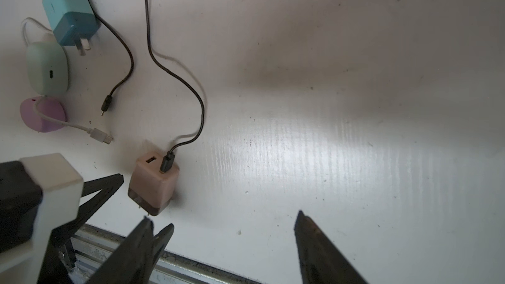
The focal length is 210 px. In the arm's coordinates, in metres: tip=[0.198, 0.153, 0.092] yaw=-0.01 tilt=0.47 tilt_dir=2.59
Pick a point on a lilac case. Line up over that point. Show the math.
Lilac case: at (36, 109)
Going straight down, the gripper lands at: (267, 152)
Offset right in the image ≈ -0.280 m
Offset up in the image ≈ 0.013 m
Image right, in the arm's axes = (cos(yaw), sin(yaw)) = (cos(-0.01), sin(-0.01)) = (1.000, -0.010)
Image up, in the arm's axes = (-sin(yaw), cos(yaw)) = (0.010, 1.000)
Move = offset right × image right + offset up × image up = -0.280 × (1.000, -0.010) + 0.013 × (0.010, 1.000) = (-0.280, 0.016) m
Goal = tip + move = (0.198, 0.153) + (-0.280, 0.016) = (-0.082, 0.169) m
Length of the move = √((-0.280)² + 0.016²) = 0.280 m
Lined up before moving (within 0.02 m)? 0.280 ≥ 0.02, so no
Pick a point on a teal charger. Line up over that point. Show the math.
Teal charger: at (68, 14)
Going straight down, the gripper lands at: (267, 152)
Offset right in the image ≈ -0.187 m
Offset up in the image ≈ 0.108 m
Image right, in the arm's axes = (cos(yaw), sin(yaw)) = (cos(-0.01), sin(-0.01)) = (1.000, -0.010)
Image up, in the arm's axes = (-sin(yaw), cos(yaw)) = (0.010, 1.000)
Move = offset right × image right + offset up × image up = -0.187 × (1.000, -0.010) + 0.108 × (0.010, 1.000) = (-0.186, 0.110) m
Goal = tip + move = (0.198, 0.153) + (-0.186, 0.110) = (0.012, 0.263) m
Length of the move = √((-0.186)² + 0.110²) = 0.216 m
Lined up before moving (within 0.02 m)? 0.216 ≥ 0.02, so no
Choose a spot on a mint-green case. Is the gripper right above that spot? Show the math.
Mint-green case: at (47, 72)
Going straight down, the gripper lands at: (267, 152)
Offset right in the image ≈ -0.252 m
Offset up in the image ≈ 0.055 m
Image right, in the arm's axes = (cos(yaw), sin(yaw)) = (cos(-0.01), sin(-0.01)) = (1.000, -0.010)
Image up, in the arm's axes = (-sin(yaw), cos(yaw)) = (0.010, 1.000)
Move = offset right × image right + offset up × image up = -0.252 × (1.000, -0.010) + 0.055 × (0.010, 1.000) = (-0.251, 0.058) m
Goal = tip + move = (0.198, 0.153) + (-0.251, 0.058) = (-0.053, 0.211) m
Length of the move = √((-0.251)² + 0.058²) = 0.258 m
Lined up (within 0.02 m)? 0.258 ≥ 0.02, so no
